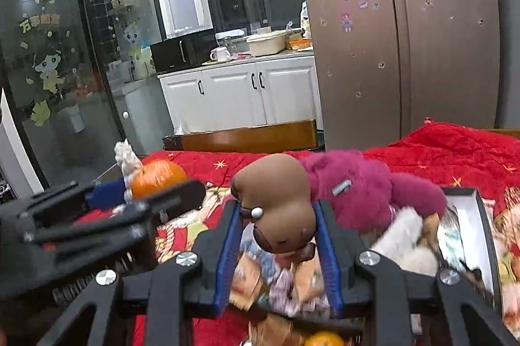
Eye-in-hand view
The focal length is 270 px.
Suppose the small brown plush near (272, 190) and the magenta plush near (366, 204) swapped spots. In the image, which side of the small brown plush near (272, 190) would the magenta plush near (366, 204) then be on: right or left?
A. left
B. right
A. left
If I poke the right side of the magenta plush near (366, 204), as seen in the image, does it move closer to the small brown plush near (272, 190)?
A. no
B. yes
B. yes
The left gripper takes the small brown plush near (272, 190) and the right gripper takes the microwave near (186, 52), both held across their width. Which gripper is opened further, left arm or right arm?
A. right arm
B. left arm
A. right arm
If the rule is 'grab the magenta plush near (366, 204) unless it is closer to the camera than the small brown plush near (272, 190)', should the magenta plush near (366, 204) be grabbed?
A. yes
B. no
A. yes
